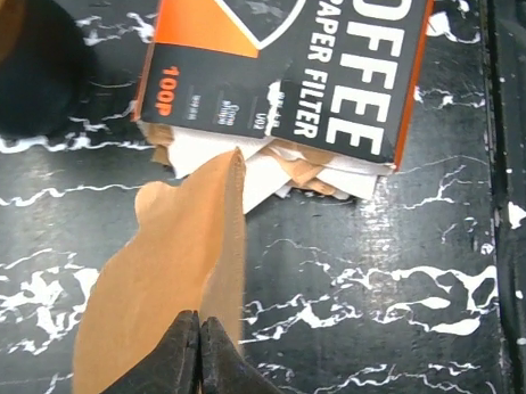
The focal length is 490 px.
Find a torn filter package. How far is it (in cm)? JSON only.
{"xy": [284, 64], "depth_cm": 24.6}
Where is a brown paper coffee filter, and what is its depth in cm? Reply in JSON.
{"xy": [173, 272], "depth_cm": 15.9}
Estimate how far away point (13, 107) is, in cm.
28.5
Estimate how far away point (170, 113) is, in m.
0.251
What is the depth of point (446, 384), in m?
0.284
